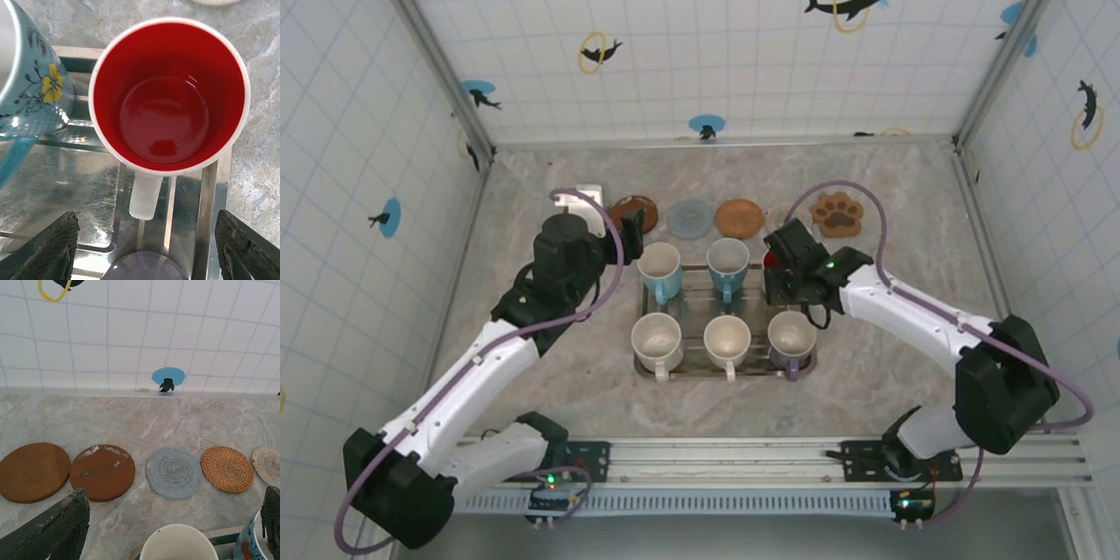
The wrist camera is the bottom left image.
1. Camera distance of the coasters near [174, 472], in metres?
0.421 m
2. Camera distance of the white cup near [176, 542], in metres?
0.269 m
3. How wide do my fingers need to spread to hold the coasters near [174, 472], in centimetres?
10.3 cm
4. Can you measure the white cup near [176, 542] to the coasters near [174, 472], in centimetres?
15.9 cm
